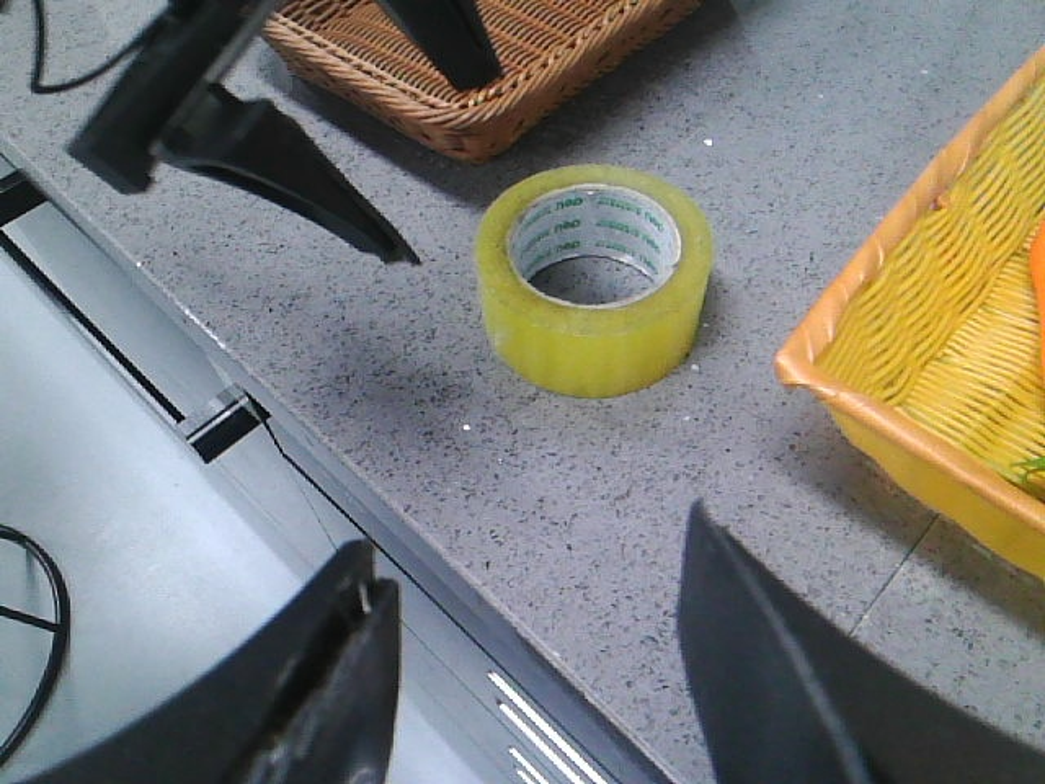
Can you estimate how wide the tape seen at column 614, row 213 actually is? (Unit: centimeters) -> 10.1 centimeters
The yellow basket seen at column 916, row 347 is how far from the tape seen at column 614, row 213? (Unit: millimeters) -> 152 millimeters
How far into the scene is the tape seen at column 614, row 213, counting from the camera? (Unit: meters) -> 0.406 meters
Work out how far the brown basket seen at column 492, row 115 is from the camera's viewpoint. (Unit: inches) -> 16.1 inches
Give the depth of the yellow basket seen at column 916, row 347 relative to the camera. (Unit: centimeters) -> 35.5 centimeters
